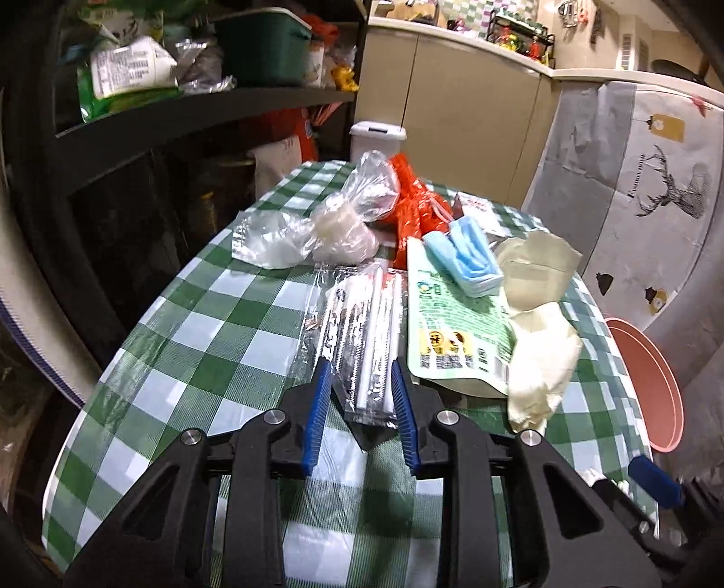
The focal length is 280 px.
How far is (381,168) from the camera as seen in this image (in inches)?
10.19

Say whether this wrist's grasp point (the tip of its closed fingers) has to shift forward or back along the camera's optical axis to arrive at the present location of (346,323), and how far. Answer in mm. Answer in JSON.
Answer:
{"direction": "forward", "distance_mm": 45}

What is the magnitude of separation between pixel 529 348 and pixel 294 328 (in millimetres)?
164

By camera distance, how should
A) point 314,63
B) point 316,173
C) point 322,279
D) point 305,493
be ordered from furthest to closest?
point 314,63 → point 316,173 → point 322,279 → point 305,493

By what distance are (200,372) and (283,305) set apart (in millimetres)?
82

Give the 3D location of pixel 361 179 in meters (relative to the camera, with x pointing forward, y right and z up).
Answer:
(0.253, -0.001, 0.111)

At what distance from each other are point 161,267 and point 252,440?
0.430 meters

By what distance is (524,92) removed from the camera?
2.605 feet

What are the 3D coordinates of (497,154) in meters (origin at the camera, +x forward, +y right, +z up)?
(1.017, 0.600, 0.620)

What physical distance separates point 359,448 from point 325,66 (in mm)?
1145

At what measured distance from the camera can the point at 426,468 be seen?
0.065 meters

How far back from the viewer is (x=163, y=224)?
1.178 feet

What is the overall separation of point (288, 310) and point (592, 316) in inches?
13.42

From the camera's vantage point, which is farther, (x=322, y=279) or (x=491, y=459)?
(x=322, y=279)

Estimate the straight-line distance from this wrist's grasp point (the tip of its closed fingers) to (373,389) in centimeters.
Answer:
2.4

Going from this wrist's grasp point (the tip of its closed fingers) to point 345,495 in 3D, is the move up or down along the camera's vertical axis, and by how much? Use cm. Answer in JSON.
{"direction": "down", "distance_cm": 6.7}

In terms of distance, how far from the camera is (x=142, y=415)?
119mm

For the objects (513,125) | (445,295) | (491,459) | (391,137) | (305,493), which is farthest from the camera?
(513,125)

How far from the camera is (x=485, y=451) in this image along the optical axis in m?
0.061

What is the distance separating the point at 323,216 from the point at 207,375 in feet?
0.503

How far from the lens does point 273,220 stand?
236 mm

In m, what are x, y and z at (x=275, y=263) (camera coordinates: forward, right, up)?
(0.228, -0.074, 0.026)

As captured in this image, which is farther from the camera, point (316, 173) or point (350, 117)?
point (350, 117)

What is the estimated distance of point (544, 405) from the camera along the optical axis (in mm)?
133

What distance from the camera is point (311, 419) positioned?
3.17 inches

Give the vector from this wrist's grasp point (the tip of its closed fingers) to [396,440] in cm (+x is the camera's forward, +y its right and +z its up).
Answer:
(1.1, 1.9, -4.8)

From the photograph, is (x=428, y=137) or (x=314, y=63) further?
(x=428, y=137)
